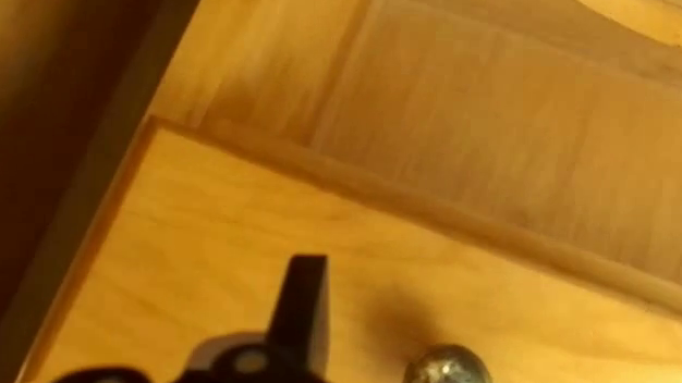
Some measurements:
depth at the point at column 181, row 231 (centimetres) ... 22.0
the point at column 281, row 313 camera depth (centimetres) ... 13.2
distance camera to the drawer at column 514, row 317 (centimetres) ... 20.5
the point at column 185, row 323 vs the point at column 547, row 65 farther ... point at column 547, row 65
the point at column 350, row 295 camera range (centimetres) ... 21.1
range to the point at column 105, row 247 (centimetres) ... 22.2
the point at column 184, row 161 depth (from camera) (centimetres) ... 22.6
distance from the point at column 281, row 313 to the drawer at column 514, row 317 (centimetres) ... 9.3
